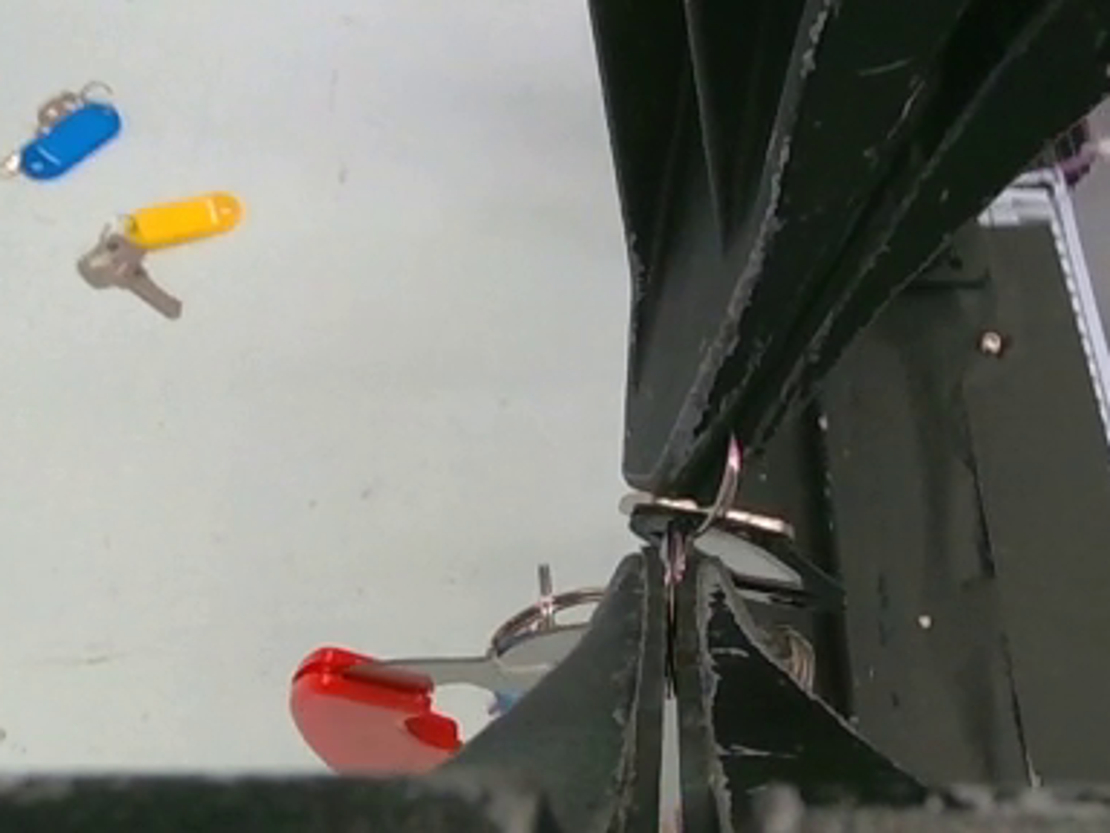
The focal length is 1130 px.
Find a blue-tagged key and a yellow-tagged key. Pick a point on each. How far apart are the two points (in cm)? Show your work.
Blue-tagged key: pixel (79, 122), depth ~ 51.4 cm
Yellow-tagged key: pixel (169, 224), depth ~ 48.8 cm
Gap across the image ~ 7.5 cm
Depth gap = 51.4 - 48.8 = 2.6 cm
Straight-line distance = sqrt(gap across the image**2 + depth gap**2) = sqrt(7.5**2 + 2.6**2) = 7.9 cm
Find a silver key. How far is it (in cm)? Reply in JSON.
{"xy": [111, 264], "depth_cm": 47.8}
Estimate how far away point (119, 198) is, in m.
0.497
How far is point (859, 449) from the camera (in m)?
0.452
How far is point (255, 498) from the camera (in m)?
0.429
